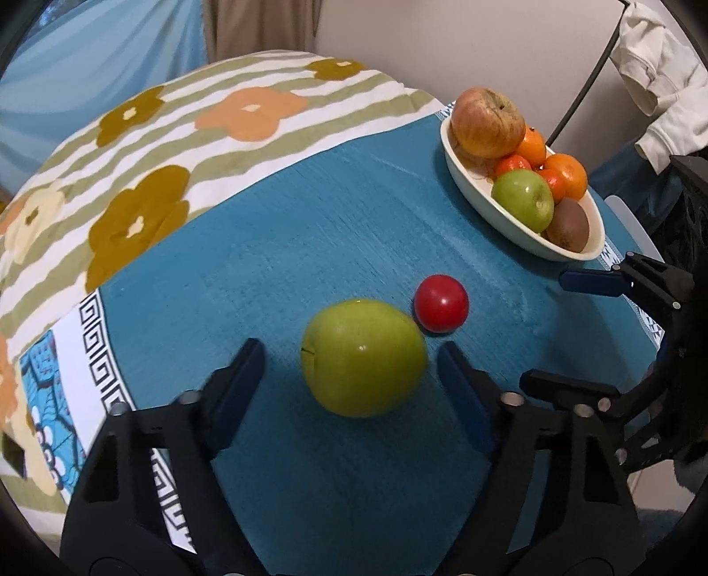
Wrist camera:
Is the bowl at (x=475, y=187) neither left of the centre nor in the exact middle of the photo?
Yes
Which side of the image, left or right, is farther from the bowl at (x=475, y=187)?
Left
